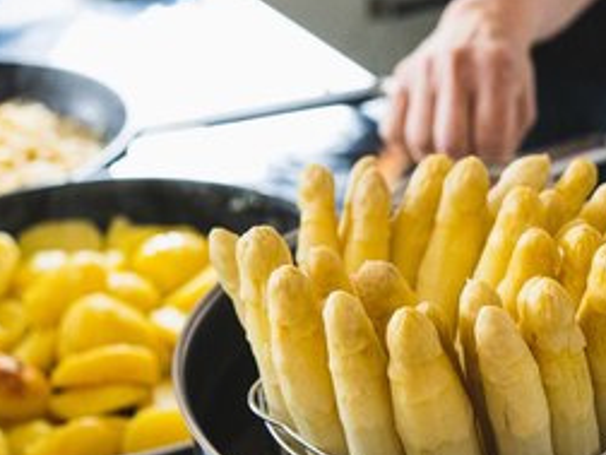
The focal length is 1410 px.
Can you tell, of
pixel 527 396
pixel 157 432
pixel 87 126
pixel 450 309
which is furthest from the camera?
pixel 87 126

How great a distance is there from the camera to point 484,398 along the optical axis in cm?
58

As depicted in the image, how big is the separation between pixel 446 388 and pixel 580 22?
5.04ft

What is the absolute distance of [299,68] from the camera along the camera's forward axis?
1.57m

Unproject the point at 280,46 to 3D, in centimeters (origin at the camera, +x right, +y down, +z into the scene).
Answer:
(-3, -21, 164)

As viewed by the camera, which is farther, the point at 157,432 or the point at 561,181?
the point at 157,432

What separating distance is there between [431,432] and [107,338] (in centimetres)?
43

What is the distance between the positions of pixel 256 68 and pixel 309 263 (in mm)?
1007

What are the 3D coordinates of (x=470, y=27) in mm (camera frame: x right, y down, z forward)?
(126, -151, 1066)

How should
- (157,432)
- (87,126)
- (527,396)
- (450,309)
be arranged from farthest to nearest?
(87,126), (157,432), (450,309), (527,396)

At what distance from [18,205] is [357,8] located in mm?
1119

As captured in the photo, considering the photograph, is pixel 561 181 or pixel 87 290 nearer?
pixel 561 181

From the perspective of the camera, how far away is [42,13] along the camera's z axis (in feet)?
6.04

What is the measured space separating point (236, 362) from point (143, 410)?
0.20 m

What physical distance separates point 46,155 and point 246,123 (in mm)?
191

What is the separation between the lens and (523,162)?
2.27 ft

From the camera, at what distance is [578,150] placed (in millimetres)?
1033

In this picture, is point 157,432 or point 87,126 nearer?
point 157,432

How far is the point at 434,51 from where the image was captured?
1.04 meters

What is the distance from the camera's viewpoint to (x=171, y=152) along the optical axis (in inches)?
52.8

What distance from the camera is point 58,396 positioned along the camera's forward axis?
94 centimetres

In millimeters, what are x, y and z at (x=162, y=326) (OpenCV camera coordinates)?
(-95, 67, 974)

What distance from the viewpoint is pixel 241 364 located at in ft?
2.41
